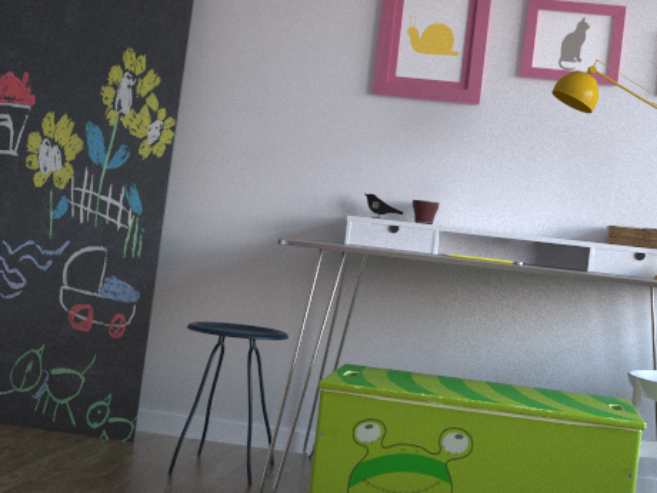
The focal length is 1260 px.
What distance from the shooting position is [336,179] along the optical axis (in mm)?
4451

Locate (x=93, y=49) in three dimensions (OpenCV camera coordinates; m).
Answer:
(-0.83, -0.70, 4.48)

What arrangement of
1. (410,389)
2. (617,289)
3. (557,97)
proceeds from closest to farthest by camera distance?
1. (410,389)
2. (557,97)
3. (617,289)

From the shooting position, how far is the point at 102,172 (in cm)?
443

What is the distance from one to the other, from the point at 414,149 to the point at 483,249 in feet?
1.39

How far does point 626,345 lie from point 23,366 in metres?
2.08

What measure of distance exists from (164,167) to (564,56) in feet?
4.69

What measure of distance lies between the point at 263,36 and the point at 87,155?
2.45 ft

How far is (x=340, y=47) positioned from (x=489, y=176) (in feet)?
2.27

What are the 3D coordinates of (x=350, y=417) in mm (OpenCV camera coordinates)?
(56, 430, 3173)

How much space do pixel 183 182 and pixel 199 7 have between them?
62cm

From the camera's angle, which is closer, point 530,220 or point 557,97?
point 557,97

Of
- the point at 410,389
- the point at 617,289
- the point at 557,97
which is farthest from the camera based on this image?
the point at 617,289

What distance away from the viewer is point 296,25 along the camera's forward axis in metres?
4.47

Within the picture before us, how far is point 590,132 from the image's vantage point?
14.2 ft

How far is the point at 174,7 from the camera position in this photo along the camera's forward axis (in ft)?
14.6

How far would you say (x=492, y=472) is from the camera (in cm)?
312

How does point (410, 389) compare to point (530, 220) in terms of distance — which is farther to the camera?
point (530, 220)

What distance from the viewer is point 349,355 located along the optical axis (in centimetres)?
444

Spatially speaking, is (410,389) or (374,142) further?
(374,142)

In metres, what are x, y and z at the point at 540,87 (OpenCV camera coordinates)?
(0.73, -0.55, 4.34)

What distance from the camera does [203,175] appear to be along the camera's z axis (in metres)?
4.52

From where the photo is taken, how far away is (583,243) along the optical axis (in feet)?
13.5
